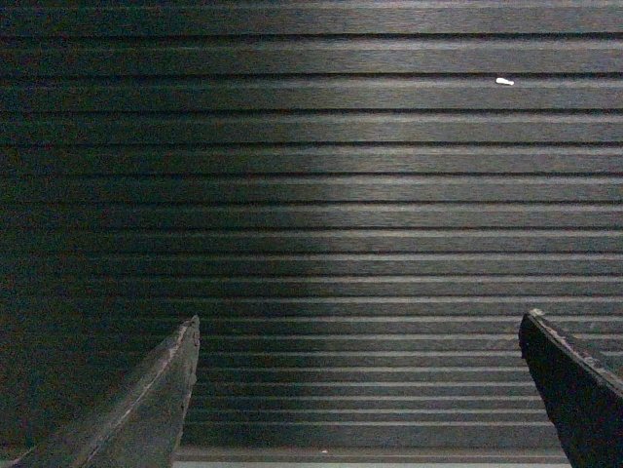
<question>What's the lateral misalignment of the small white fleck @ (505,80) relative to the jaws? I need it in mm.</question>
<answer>Something like 107 mm to the right.</answer>
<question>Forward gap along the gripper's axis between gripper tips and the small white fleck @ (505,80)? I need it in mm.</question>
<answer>Estimated 192 mm.</answer>
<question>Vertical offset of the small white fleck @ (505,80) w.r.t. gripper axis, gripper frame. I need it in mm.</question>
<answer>Offset is 35 mm up.</answer>
